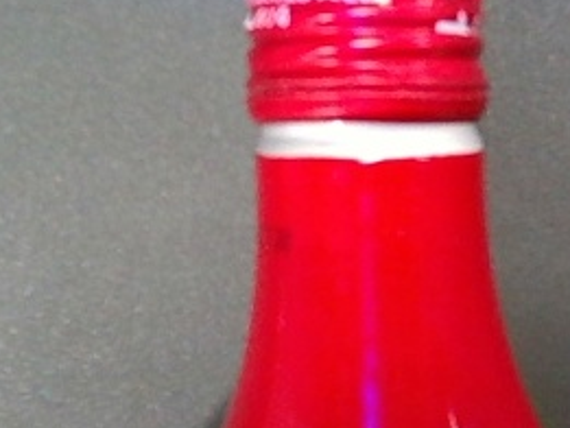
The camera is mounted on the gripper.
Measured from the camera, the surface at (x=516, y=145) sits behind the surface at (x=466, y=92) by 3.1cm.
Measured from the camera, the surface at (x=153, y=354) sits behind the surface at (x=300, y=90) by 4.4cm.
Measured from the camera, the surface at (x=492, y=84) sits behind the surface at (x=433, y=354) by 3.3cm.
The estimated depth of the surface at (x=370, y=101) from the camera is 9.6cm.
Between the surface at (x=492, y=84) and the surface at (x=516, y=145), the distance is 1.0cm.
